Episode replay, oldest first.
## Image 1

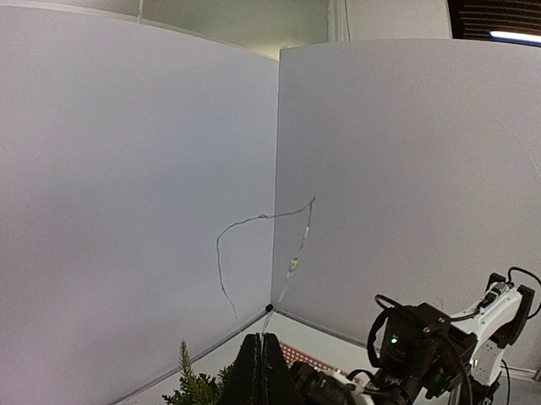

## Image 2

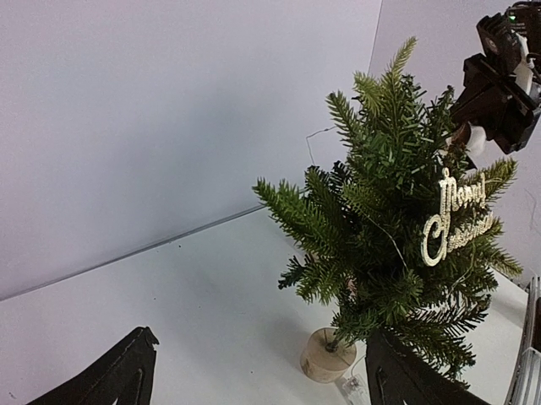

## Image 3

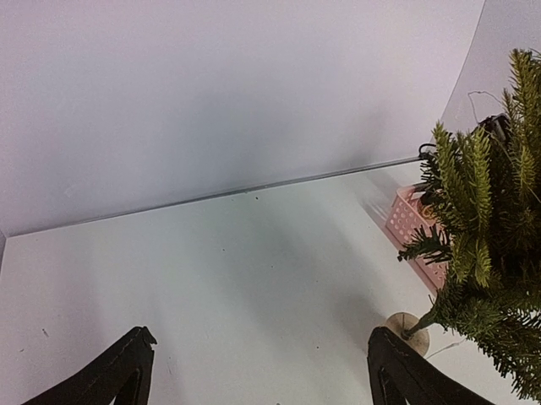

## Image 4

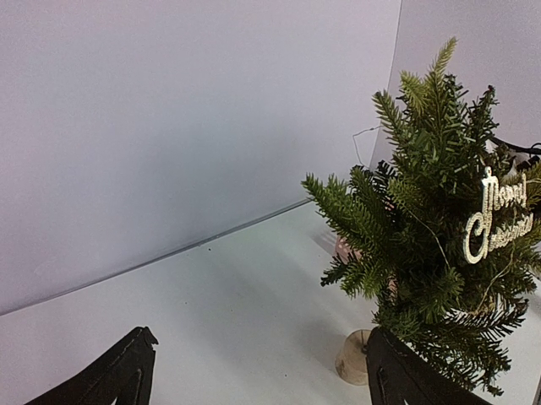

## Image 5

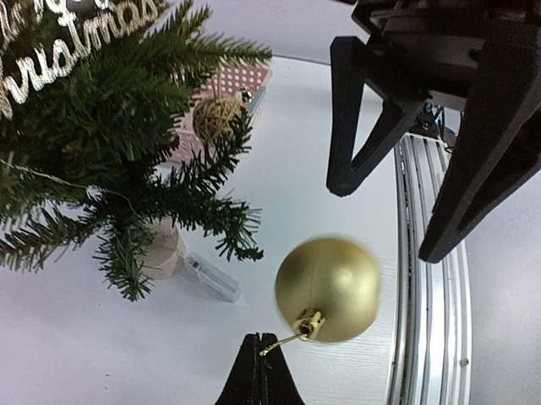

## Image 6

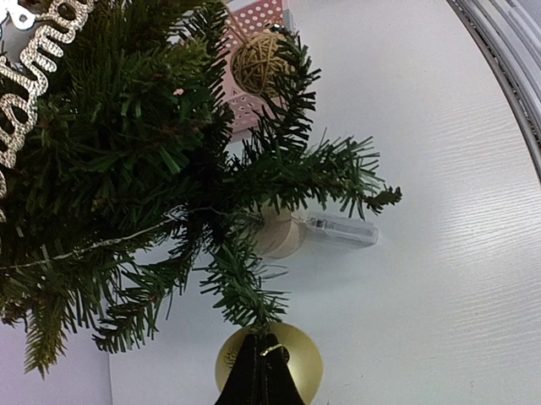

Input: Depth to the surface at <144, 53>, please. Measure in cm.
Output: 8.5 cm
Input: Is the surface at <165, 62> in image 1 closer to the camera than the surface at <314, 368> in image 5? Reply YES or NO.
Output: NO
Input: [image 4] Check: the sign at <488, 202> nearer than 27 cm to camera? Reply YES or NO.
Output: YES
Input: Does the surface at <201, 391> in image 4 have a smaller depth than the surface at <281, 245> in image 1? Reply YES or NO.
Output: YES
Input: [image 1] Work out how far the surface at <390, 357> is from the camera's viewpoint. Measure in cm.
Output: 22.3 cm
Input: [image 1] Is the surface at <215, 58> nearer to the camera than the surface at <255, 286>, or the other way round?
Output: the surface at <215, 58>
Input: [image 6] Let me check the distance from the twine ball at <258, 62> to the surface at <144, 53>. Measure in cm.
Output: 12.5 cm
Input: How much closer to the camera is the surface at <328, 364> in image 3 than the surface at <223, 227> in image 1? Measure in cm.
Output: 49.9 cm
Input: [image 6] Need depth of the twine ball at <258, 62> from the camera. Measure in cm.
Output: 19.4 cm
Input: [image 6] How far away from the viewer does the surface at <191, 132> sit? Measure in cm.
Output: 8.5 cm
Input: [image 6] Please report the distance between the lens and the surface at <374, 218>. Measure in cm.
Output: 30.5 cm
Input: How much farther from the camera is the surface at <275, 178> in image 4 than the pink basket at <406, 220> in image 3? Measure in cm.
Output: 18.4 cm
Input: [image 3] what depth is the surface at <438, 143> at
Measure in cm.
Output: 12.9 cm
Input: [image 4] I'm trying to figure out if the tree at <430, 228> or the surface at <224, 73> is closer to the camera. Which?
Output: the tree at <430, 228>
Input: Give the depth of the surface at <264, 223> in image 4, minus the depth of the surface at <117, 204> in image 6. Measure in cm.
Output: 56.7 cm
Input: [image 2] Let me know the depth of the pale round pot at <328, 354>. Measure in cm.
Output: 35.4 cm
